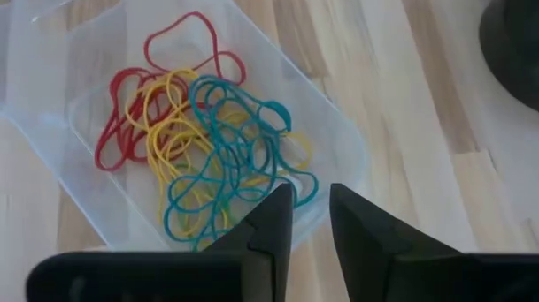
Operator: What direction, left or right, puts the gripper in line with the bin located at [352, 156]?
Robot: right
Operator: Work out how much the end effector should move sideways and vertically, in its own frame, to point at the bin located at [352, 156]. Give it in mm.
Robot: right: 45 millimetres, down: 36 millimetres
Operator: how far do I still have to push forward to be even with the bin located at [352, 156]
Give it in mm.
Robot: 123 millimetres
